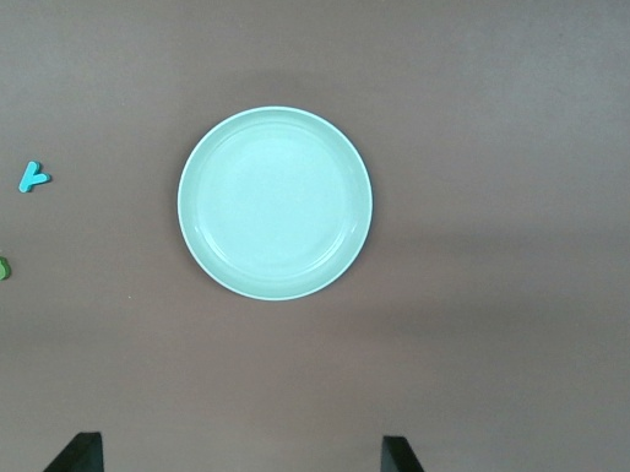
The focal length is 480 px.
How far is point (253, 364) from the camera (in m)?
0.56
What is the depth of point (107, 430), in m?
0.58
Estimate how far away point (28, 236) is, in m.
0.51
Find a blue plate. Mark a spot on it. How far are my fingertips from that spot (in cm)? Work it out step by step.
Where the fingertips would meet: at (246, 446), depth ≈ 16.4 cm
Blue plate: at (276, 199), depth ≈ 50.0 cm
Ahead = object depth - fingertip depth = 50.0 - 16.4 = 33.6 cm
Right of the fingertips ≈ 0.9 cm
Down from the fingertips ≈ -13.8 cm
Total distance = √(ahead² + right² + down²) = √(33.6² + 0.9² + (-13.8)²) = 36.3 cm
